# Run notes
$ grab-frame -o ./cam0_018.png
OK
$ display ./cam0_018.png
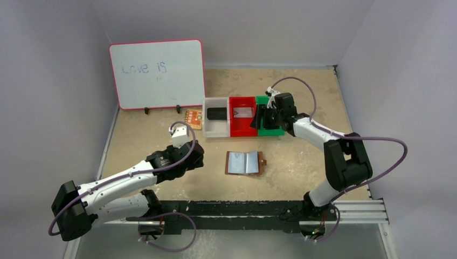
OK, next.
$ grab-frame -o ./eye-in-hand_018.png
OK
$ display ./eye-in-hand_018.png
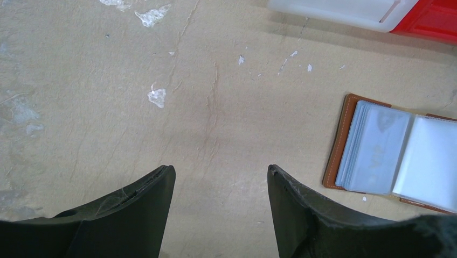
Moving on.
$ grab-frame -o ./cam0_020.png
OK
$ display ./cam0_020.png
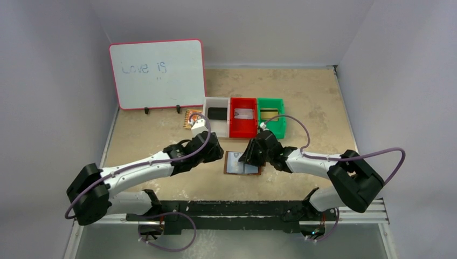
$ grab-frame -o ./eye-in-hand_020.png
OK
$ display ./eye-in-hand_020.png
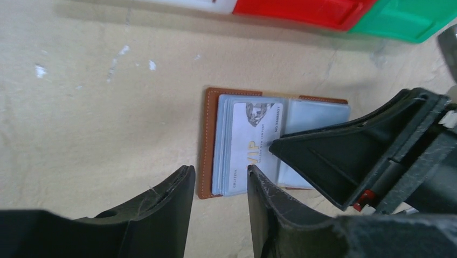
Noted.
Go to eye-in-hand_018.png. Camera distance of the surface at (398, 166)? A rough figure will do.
0.26 m
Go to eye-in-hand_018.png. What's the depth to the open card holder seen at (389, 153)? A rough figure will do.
0.25 m
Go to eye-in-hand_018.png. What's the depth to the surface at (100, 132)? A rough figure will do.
0.21 m
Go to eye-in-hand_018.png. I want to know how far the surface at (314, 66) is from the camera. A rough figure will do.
0.23 m
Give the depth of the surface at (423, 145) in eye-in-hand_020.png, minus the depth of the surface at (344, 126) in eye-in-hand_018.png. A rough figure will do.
-0.09 m
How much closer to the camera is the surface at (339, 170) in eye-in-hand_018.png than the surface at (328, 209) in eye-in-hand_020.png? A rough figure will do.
0.06 m
